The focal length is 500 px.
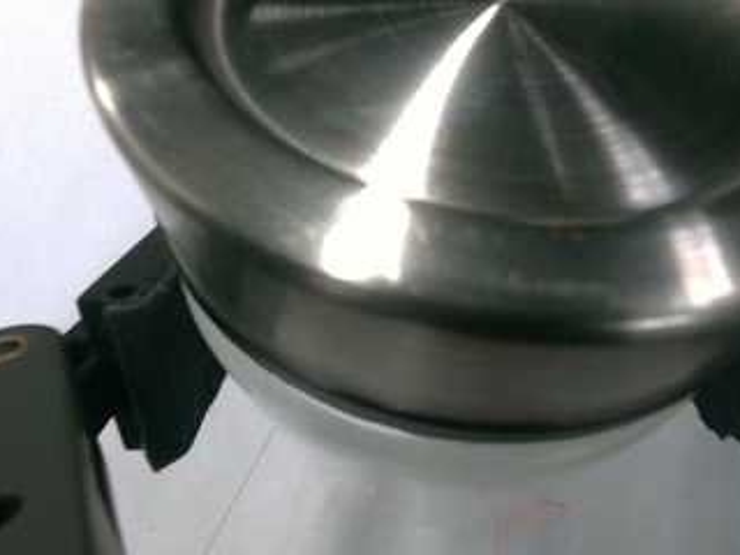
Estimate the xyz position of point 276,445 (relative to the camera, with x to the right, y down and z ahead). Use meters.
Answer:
(-0.035, 0.063, 0.190)

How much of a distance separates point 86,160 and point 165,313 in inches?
8.88

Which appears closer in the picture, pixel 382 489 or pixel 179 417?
pixel 179 417

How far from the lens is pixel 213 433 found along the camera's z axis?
7.60 inches

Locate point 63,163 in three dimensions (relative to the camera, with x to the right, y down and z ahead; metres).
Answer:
(-0.155, -0.058, 0.264)

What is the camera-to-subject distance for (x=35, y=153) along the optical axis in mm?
269

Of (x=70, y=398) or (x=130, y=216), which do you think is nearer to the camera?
(x=70, y=398)

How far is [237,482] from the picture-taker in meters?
0.184

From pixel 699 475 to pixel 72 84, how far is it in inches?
14.30

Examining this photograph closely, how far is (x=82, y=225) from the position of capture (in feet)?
0.801

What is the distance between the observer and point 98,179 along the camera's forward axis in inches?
10.16

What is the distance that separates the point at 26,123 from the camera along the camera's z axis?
28.0 cm

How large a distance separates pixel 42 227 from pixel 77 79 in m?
0.105

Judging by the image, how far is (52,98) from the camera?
28.9 centimetres

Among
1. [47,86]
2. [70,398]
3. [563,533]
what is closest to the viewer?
[70,398]

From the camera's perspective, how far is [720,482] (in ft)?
0.573

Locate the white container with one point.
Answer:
[438, 447]
